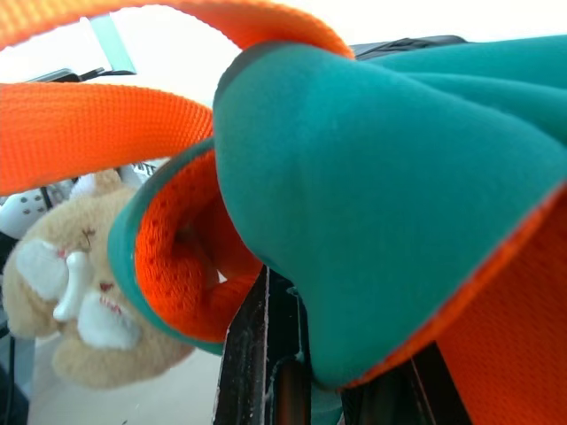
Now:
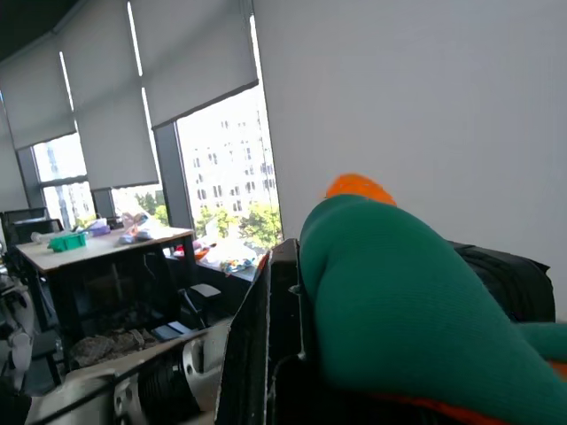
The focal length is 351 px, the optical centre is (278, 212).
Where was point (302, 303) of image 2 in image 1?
on the gripper
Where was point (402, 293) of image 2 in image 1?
on the gripper
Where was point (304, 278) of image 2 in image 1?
on the gripper
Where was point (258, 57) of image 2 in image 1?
out of view
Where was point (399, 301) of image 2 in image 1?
on the gripper
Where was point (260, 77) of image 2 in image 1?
out of view
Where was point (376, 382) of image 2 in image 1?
on the gripper
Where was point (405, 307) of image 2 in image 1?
on the gripper
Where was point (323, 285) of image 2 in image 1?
on the gripper
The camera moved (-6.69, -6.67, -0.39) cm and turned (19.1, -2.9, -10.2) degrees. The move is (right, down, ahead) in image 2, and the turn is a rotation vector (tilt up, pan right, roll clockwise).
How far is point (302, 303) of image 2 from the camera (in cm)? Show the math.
Same point in image 1: it moves with the camera, so can't triangulate
Depth by eye ≈ 6.6 cm
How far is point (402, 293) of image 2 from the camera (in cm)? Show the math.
Same point in image 1: it moves with the camera, so can't triangulate
Depth by eye ≈ 5.7 cm
